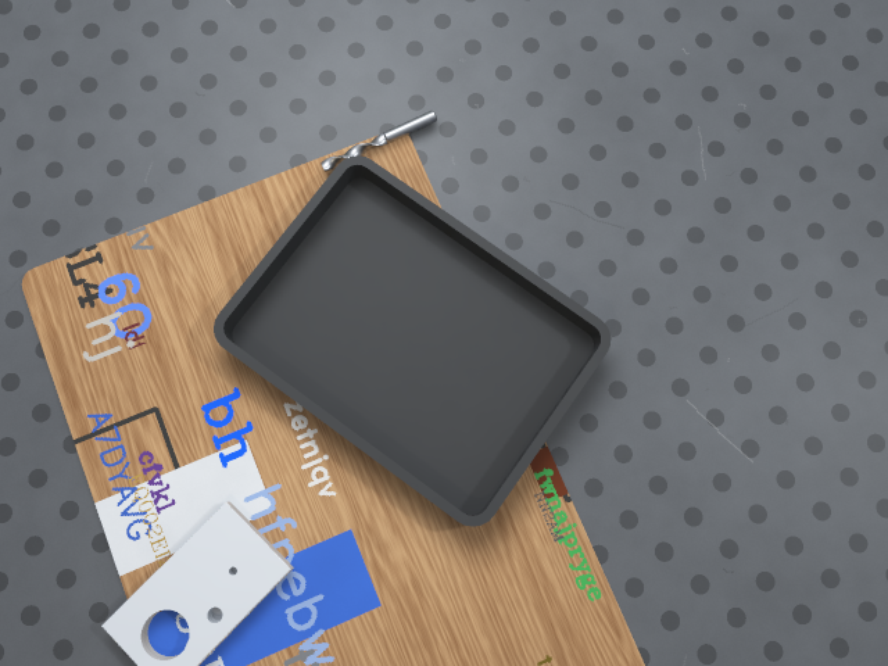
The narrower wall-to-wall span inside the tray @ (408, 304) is 12 cm.
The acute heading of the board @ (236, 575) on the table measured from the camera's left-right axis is 46 deg.
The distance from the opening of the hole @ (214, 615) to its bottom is 1 cm.
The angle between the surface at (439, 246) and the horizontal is 0 deg.
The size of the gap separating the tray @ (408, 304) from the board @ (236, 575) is 6 cm.
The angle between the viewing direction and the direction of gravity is 11 deg.
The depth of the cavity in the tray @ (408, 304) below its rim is 2 cm.
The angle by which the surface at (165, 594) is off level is 0 deg.
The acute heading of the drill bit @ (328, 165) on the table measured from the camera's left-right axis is 27 deg.
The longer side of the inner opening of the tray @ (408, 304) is 17 cm.
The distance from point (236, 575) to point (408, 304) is 17 cm.
